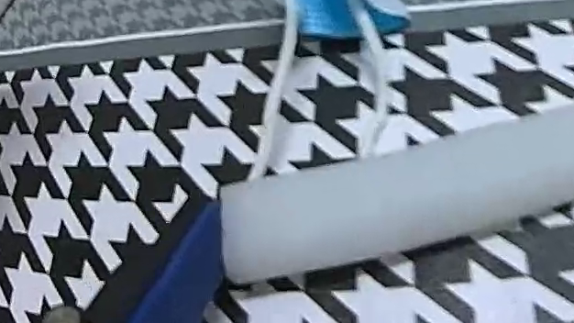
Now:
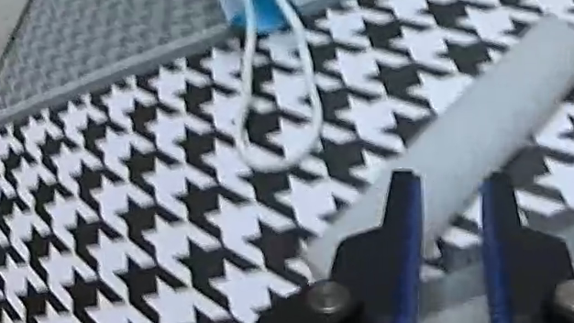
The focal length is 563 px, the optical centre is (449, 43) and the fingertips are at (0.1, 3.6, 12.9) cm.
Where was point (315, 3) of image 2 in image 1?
[431, 18]
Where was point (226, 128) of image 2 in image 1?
[277, 166]
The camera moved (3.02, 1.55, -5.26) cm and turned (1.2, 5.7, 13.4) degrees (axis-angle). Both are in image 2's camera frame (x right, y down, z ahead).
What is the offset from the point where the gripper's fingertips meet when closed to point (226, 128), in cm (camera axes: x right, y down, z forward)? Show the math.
In image 1: (277, 166)
Lens distortion: noticeable, but triangulation still works here
Without the rotation = (277, 166) rotated by (-1.2, -5.7, -13.4) degrees = (250, 227)
Parallax in y = 227 − 128 = 99 px
Pixels from centre = 227 − 43 = 184 px
Depth = (focal length × move down − pixels from centre × move ahead) ÷ parallax = (563 × 1.55 − 184 × (-5.26)) ÷ 99 = (872.65 − (-967.84)) ÷ 99 = 1840.49 ÷ 99 = 18.6 cm
Right of the camera ≈ -7.9 cm
Down from the camera ≈ 3.0 cm
From the fingertips = (right, down, depth) − fingertips = (-7.9, 3.0, 18.6) − (0.1, 3.6, 12.9) = (-8.0, -0.6, 5.7) cm
Would closing now pinch that exact spot? no
